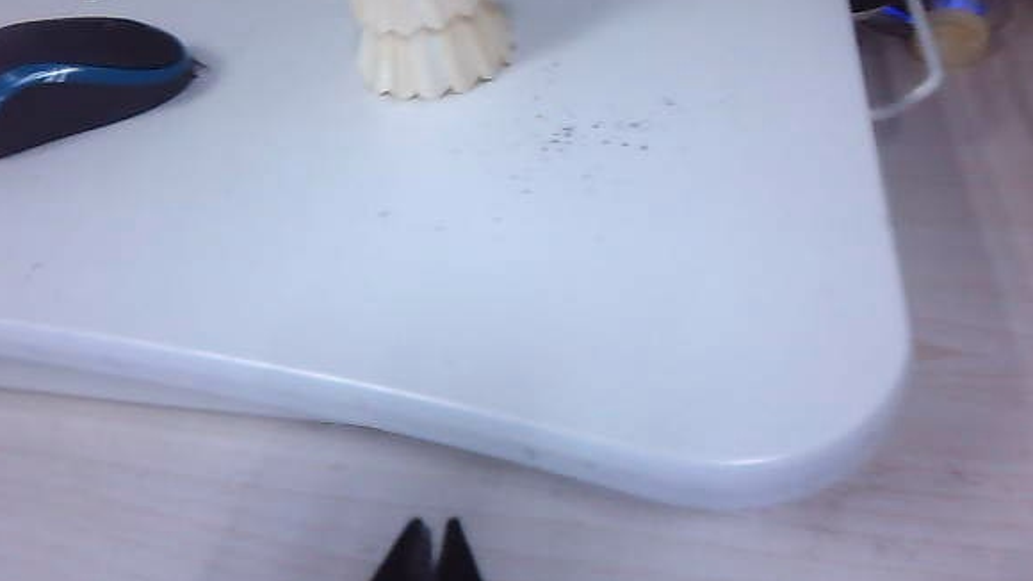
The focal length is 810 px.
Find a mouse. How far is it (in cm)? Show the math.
Pixel: (29, 84)
Edge pixels: (41, 20), (75, 133)
Apparent span = √((75 − 41)² + (133 − 20)²) = 118 px
Physical span ≈ 4.6 cm
Distance from the camera = focal length × physical span ÷ apparent span = 810 × 4.6 ÷ 118 = 31.6 cm
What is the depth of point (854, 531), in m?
0.219
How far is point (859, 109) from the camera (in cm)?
26.6
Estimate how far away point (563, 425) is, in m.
0.188
